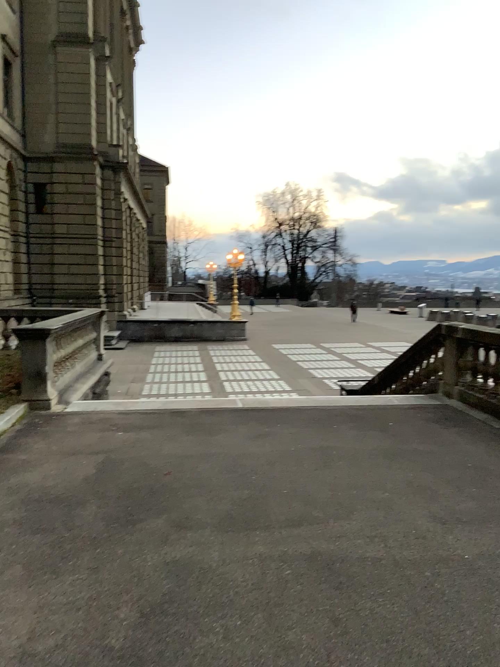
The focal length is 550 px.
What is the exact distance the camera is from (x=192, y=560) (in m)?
3.26

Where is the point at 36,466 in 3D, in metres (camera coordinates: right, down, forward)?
(-1.84, 1.22, 4.80)

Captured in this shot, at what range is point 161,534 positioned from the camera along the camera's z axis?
141 inches

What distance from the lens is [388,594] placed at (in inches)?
115

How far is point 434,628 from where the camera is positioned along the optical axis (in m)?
2.66

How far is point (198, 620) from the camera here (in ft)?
8.80

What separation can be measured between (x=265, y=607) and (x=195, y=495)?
1543mm

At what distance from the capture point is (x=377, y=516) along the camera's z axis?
12.9 feet

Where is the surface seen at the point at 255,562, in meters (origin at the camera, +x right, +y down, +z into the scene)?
(0.04, 1.39, 3.24)

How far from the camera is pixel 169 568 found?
316cm

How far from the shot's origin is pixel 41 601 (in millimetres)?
2801

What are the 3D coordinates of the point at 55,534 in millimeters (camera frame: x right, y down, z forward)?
(-1251, 1339, 3561)

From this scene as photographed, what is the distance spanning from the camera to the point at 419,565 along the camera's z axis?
10.6 feet

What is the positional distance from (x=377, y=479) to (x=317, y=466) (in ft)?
1.84
